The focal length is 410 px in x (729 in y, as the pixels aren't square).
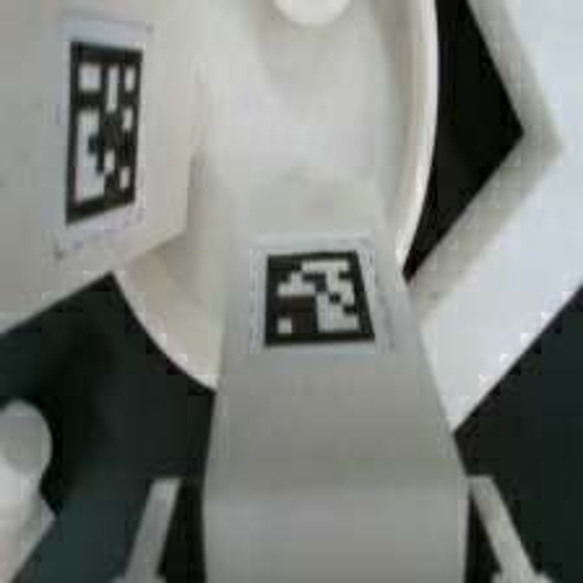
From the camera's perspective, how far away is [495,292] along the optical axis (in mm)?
111

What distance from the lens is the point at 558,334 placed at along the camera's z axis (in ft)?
0.449

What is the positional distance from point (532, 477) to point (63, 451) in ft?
0.615

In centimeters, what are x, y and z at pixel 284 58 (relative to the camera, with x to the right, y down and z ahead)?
(-0.3, -4.2, 13.4)

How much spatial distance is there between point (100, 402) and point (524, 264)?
15.9 cm

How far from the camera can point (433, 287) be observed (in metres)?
0.124

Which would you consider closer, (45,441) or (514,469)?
(514,469)

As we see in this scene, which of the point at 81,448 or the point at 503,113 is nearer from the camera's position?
the point at 503,113

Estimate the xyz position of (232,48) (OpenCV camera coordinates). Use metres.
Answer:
(-0.021, -0.044, 0.136)

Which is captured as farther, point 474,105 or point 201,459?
point 201,459

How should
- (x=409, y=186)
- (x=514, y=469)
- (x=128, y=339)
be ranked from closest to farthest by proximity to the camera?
(x=409, y=186)
(x=514, y=469)
(x=128, y=339)

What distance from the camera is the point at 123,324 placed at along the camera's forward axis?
6.54 inches

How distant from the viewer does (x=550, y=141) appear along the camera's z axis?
0.109m

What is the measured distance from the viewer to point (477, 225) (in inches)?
4.81

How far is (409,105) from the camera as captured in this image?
4.96 inches

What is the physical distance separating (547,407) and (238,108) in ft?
0.394

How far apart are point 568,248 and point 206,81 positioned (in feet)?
0.362

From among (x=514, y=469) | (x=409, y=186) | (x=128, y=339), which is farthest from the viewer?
(x=128, y=339)

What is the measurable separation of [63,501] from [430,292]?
0.540 ft

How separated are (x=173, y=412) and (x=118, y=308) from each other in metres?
0.032

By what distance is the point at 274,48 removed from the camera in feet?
0.439

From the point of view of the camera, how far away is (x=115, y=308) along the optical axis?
166mm

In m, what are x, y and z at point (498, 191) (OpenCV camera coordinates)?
(0.061, -0.016, 0.124)
